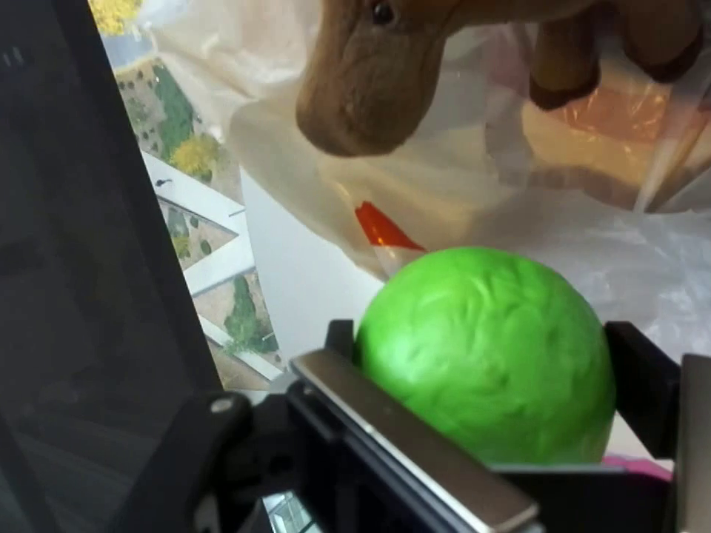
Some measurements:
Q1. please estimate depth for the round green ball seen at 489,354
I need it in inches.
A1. 5 in

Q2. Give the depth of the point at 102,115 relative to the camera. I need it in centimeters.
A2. 96 cm

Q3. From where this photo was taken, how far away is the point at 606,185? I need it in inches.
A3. 11 in

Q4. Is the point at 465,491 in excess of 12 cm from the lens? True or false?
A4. False

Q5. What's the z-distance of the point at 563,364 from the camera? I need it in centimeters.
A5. 12 cm

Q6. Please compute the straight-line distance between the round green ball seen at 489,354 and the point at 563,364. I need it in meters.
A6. 0.02 m

